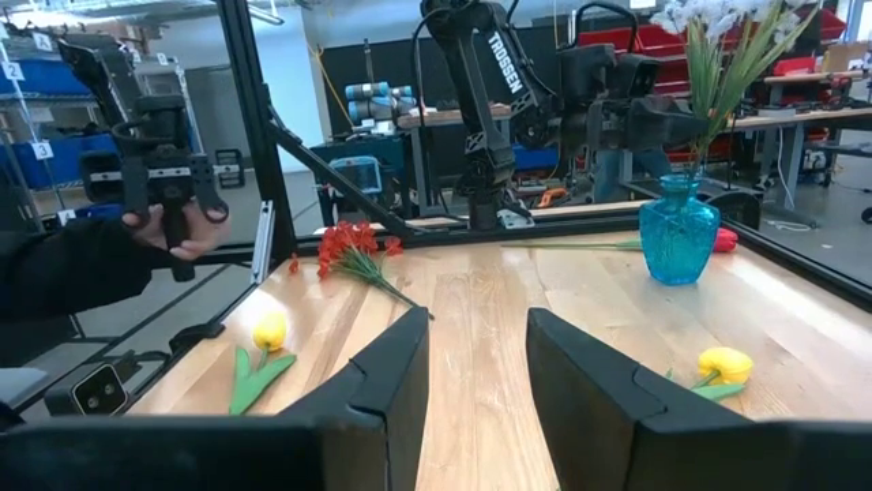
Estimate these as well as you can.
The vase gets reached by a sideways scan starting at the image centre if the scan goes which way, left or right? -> Right.
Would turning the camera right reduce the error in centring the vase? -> Yes.
